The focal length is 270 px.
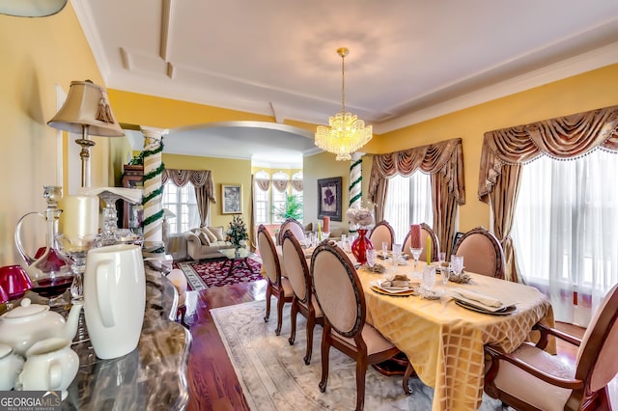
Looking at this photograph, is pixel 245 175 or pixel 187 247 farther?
pixel 245 175

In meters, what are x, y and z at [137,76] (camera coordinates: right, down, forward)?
(-2.06, -1.55, 3.21)

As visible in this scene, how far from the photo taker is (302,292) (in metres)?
2.27

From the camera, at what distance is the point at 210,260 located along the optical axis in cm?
636

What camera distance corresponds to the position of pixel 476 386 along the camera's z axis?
128cm

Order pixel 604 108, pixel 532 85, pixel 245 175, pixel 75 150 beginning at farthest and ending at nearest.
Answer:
1. pixel 245 175
2. pixel 532 85
3. pixel 604 108
4. pixel 75 150

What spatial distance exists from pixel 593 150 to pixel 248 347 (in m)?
3.78

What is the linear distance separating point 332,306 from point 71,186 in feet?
6.86

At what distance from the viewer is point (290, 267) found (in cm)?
240

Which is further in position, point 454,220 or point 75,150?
point 454,220

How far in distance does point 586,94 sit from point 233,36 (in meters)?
3.50

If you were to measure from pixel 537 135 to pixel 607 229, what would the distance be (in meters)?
1.13

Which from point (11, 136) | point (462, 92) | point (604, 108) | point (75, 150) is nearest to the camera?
point (11, 136)

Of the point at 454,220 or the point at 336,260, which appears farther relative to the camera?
the point at 454,220

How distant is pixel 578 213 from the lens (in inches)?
111

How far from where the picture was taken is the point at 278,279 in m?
2.68

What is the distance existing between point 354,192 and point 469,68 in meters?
2.91

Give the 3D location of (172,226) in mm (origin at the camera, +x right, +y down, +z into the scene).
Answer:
(-3665, 557, 7168)

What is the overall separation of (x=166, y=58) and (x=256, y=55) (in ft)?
3.10

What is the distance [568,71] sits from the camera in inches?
110

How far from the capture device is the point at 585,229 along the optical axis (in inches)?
109

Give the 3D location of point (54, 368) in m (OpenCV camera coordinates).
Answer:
(-0.46, 0.29, 0.48)

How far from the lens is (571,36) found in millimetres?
2387
